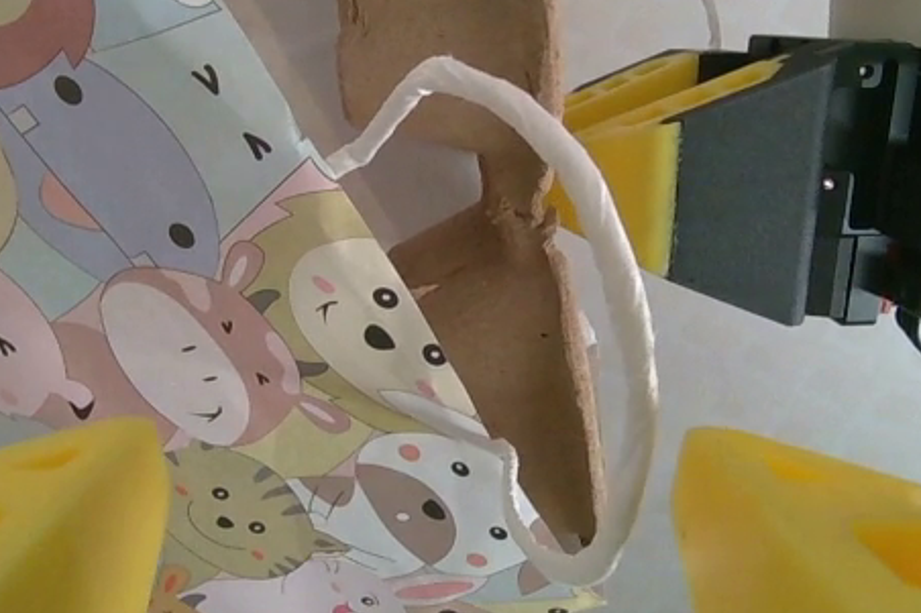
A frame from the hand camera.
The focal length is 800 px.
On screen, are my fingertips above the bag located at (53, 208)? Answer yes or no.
No.
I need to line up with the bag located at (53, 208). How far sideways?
Estimate: 7.9 cm to the left.
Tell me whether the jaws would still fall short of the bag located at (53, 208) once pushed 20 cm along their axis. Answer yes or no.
no
